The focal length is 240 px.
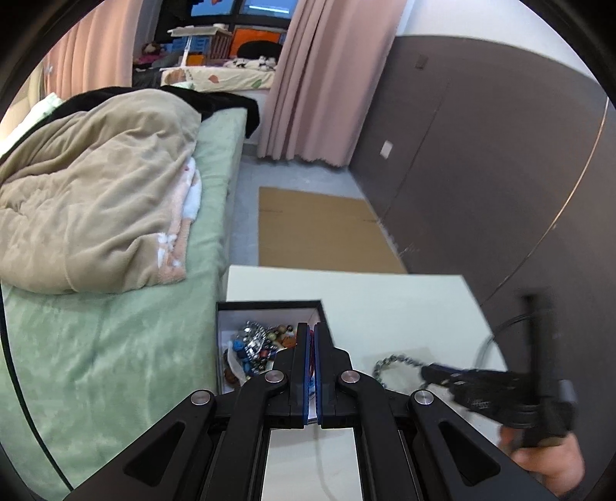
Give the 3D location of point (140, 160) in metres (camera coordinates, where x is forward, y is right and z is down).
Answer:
(0.319, -0.310, -0.198)

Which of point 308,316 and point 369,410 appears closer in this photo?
point 369,410

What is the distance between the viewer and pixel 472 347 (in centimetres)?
30.9

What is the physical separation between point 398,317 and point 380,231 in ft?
3.348

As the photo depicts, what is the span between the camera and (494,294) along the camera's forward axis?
24.11 inches

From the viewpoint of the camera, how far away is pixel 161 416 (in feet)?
0.520

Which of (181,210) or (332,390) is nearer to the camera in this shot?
(332,390)

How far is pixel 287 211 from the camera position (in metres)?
1.191

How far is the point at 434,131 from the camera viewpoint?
2.785 ft

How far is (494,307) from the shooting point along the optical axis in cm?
60.7

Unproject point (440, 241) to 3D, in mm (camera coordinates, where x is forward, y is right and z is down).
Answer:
(878, 544, -108)

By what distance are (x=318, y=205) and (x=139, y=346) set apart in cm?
119.1

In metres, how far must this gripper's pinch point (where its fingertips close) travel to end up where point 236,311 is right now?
0.109

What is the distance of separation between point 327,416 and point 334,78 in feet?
5.344

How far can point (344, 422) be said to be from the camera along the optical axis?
0.213 ft

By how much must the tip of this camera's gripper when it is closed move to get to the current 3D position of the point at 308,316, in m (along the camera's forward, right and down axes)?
(0.116, -0.001, 0.017)

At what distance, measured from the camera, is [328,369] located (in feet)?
0.280

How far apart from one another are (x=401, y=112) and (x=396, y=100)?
0.120 metres

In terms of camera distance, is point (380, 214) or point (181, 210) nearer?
point (181, 210)

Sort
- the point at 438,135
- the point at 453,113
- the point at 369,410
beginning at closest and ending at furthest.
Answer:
the point at 369,410
the point at 453,113
the point at 438,135

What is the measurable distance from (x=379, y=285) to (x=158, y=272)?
0.313 m

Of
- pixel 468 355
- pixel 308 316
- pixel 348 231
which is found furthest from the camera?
pixel 348 231

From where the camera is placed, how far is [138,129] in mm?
344

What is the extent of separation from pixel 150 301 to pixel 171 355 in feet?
0.254

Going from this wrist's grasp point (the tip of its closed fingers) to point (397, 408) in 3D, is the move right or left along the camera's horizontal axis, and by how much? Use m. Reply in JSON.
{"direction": "right", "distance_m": 0.029}

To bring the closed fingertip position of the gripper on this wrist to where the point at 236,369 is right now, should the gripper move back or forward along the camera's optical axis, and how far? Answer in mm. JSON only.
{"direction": "forward", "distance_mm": 64}

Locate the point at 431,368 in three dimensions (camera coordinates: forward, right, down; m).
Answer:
(0.220, 0.134, 0.111)
